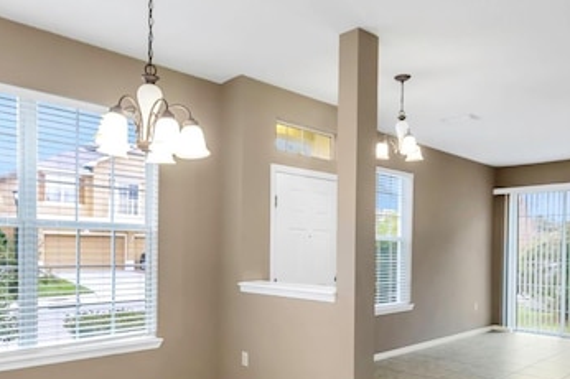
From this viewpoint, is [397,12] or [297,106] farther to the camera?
[297,106]

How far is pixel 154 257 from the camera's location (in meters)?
3.73

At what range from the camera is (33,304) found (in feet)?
10.2

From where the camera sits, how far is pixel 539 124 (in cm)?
541

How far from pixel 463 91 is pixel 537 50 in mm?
882

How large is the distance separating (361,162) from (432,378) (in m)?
2.83

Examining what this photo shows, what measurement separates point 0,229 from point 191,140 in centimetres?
165

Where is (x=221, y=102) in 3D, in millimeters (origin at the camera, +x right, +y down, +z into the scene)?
(-540, -712, 4292)

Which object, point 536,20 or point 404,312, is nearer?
point 536,20

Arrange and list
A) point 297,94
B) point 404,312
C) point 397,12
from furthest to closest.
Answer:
point 404,312
point 297,94
point 397,12

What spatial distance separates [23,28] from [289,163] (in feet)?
7.23

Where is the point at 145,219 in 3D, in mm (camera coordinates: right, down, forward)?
(-1061, 246, 3728)

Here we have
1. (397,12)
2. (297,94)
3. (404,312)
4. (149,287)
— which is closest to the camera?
(397,12)

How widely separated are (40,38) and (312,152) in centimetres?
240

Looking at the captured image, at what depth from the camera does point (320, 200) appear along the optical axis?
4.68m

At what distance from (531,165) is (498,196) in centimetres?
66

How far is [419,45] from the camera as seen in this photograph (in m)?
3.51

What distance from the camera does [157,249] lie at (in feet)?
12.3

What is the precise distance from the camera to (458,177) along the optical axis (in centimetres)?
707

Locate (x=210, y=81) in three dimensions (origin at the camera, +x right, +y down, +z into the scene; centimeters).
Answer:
(-63, -88, 425)

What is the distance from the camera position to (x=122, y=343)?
3.46m

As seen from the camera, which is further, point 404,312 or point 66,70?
point 404,312

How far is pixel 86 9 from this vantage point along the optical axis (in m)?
3.08
